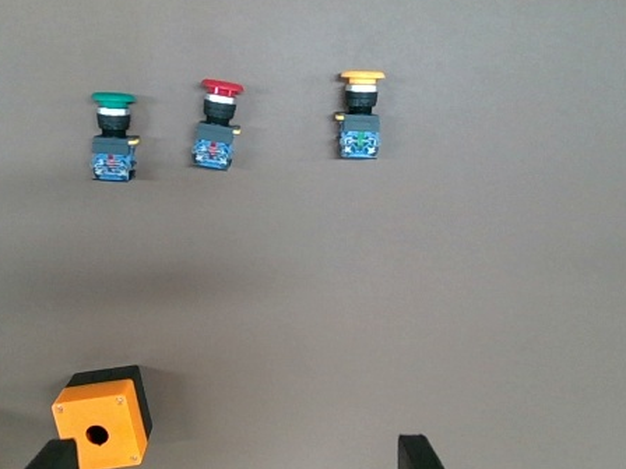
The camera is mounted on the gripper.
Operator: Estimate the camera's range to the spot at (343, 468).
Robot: 60.1 cm
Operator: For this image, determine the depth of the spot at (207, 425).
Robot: 57.3 cm
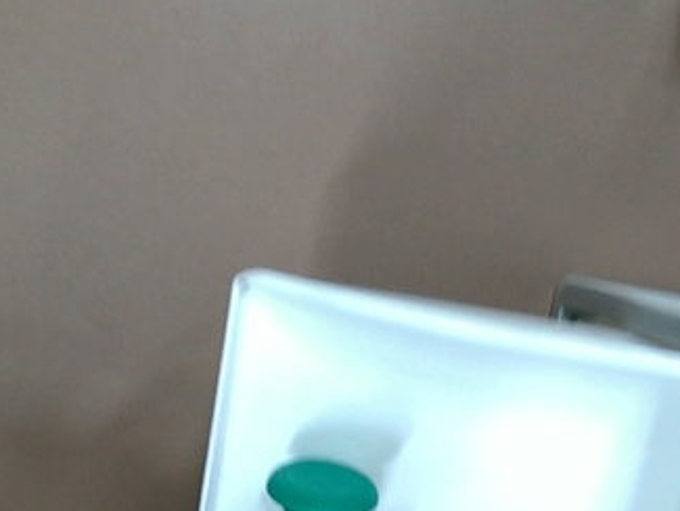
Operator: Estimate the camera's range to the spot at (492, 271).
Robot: 36.9 cm
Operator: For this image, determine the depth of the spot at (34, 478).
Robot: 36.7 cm
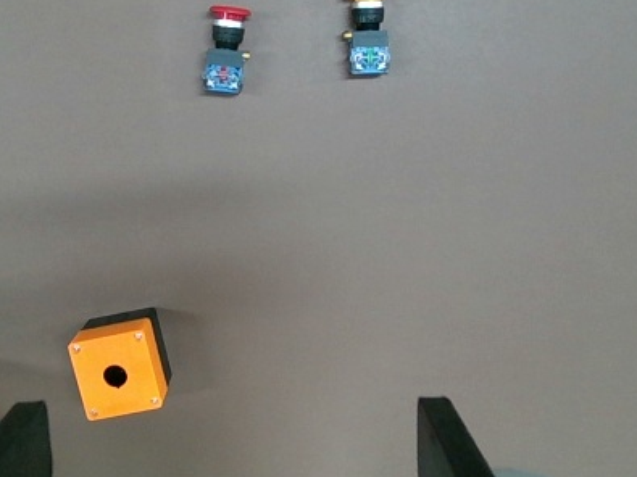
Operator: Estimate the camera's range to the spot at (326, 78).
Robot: 58.0 cm
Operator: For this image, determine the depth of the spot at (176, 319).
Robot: 62.7 cm
